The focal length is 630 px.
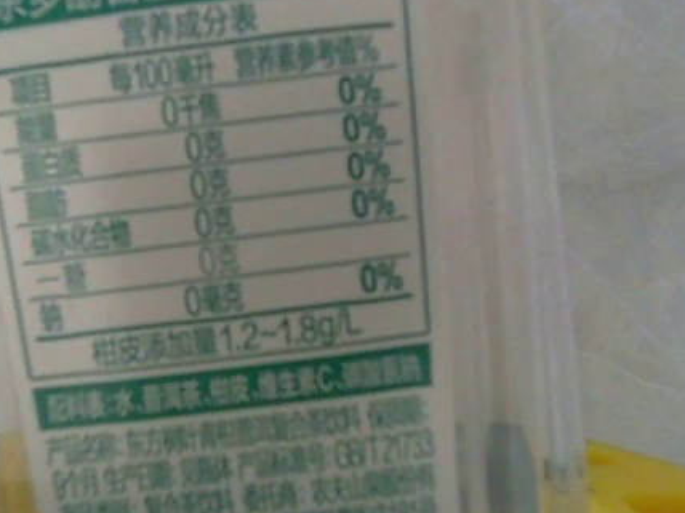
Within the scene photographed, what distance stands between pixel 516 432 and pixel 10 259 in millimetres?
78

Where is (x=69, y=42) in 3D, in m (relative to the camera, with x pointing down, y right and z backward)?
(-0.014, -0.018, -0.039)

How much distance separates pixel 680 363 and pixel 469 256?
3.8cm

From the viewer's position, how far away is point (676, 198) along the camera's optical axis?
0.346 feet

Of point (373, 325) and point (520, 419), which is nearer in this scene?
point (373, 325)

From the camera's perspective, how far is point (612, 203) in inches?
4.11

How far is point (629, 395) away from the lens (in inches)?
4.25

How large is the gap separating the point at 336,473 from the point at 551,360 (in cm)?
6.7

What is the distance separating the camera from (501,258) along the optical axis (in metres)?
0.104

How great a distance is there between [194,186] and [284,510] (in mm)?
26

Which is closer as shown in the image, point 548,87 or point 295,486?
point 295,486

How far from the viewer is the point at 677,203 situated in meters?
0.106

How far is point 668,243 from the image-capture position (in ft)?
0.348

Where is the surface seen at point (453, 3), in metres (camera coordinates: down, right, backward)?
(-0.040, 0.017, -0.099)

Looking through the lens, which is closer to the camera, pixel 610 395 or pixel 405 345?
pixel 405 345

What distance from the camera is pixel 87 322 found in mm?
43

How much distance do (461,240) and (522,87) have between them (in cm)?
2.6

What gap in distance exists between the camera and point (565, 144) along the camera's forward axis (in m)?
0.103

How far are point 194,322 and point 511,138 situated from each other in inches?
2.85

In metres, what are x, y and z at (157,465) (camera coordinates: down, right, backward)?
(0.016, -0.014, -0.046)

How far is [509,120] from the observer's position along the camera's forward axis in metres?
0.101
